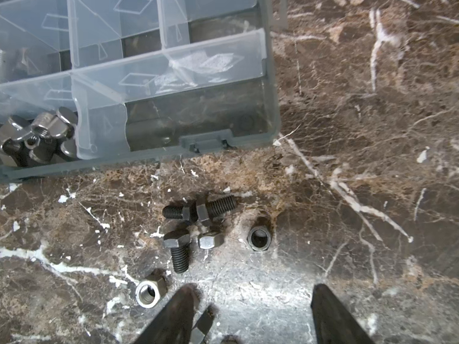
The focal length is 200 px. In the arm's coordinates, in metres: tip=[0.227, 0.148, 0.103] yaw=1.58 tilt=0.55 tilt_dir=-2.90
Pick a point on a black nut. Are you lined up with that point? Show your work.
Black nut: at (259, 238)
Where the gripper would land: (267, 250)
Gap right in the picture: about -0.007 m
Gap up in the picture: about 0.007 m
Picture right, in the arm's axes = (cos(yaw), sin(yaw)) = (cos(1.58), sin(1.58)) = (-0.009, 1.000)
Picture up, in the arm's axes = (-sin(yaw), cos(yaw)) = (-1.000, -0.009)
Move = gap right * picture right + gap up * picture up = -0.007 * (-0.009, 1.000) + 0.007 * (-1.000, -0.009) = (-0.007, -0.007) m
New position = tip + move = (0.227, 0.148) + (-0.007, -0.007) = (0.220, 0.141) m
Distance to move = sqrt((-0.007)^2 + (-0.007)^2) = 0.010 m
Lined up (within 0.02 m)? 0.010 < 0.02, so yes
